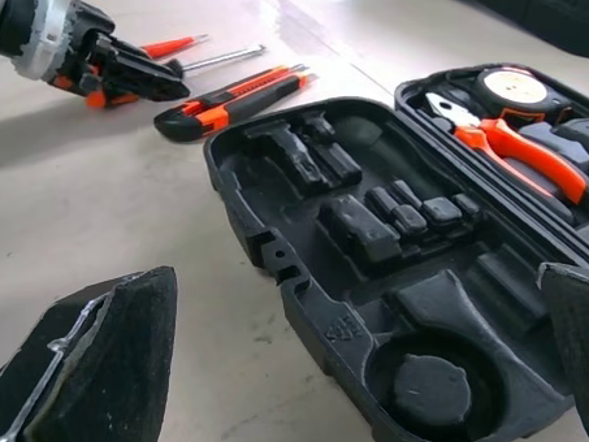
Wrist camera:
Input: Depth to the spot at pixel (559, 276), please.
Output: 0.094 m
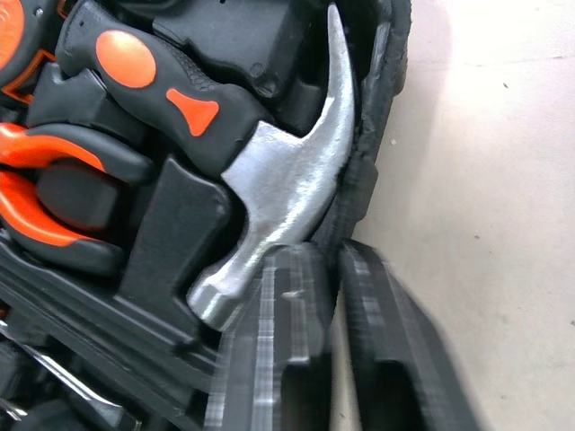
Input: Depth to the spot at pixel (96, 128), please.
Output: 0.120 m
